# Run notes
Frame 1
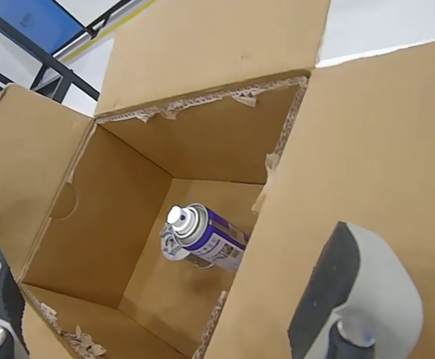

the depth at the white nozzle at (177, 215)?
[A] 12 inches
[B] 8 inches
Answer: A
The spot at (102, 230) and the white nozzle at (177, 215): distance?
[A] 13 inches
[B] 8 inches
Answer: B
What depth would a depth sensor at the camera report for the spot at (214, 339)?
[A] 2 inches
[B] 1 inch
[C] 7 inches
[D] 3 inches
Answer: C
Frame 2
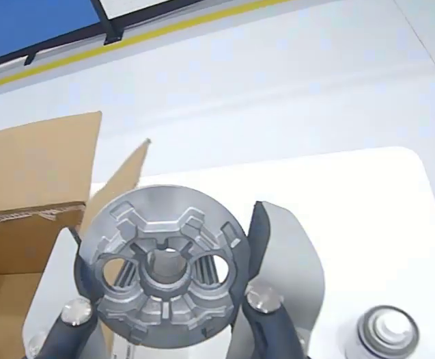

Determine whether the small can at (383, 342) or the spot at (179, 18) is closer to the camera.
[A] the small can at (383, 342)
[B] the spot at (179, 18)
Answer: A
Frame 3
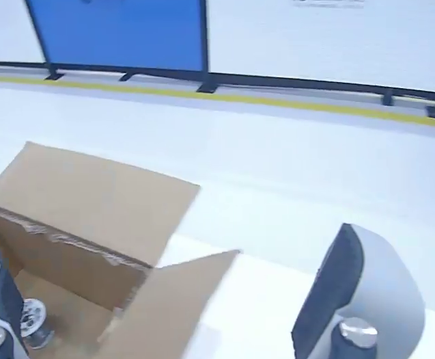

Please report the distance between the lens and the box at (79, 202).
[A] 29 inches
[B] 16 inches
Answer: B
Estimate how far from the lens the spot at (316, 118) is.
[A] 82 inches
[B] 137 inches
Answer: A
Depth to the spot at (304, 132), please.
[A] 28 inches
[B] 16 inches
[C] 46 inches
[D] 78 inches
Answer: D
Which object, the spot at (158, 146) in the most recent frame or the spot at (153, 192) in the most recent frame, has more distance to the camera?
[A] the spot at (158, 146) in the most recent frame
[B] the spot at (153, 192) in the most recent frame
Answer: A
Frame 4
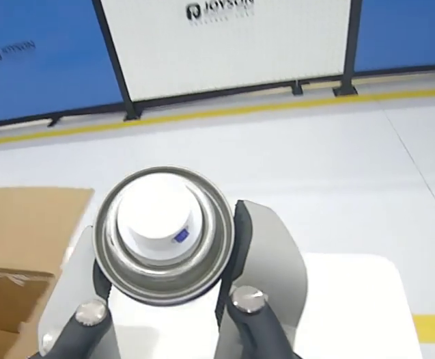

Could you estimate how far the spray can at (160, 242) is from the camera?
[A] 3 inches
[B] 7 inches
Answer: A
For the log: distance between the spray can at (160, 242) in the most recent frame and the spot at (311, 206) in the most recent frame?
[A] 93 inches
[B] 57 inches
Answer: B
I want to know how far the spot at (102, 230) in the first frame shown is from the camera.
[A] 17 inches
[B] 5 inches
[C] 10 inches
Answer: A
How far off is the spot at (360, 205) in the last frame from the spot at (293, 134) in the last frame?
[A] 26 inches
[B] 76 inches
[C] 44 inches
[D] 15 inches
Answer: A
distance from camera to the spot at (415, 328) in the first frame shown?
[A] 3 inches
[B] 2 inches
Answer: A
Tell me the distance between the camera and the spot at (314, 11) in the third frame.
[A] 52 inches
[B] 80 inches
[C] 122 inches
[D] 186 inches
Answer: B
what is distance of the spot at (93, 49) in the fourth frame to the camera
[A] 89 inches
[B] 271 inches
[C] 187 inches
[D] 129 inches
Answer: A
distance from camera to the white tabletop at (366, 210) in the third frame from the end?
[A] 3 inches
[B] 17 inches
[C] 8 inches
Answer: B
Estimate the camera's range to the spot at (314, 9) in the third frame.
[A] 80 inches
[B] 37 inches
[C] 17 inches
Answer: A
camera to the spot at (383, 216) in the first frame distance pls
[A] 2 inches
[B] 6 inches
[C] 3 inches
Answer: B
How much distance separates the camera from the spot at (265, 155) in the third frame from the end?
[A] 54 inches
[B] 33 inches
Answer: A
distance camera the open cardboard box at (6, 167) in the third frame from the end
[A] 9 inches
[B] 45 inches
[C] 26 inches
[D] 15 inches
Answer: D
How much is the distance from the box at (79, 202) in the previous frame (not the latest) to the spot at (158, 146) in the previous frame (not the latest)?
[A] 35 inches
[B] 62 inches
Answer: B
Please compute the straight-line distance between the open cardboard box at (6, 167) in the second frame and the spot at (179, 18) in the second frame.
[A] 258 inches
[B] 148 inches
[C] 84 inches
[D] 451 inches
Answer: C
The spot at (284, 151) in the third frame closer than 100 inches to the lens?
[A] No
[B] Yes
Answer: B
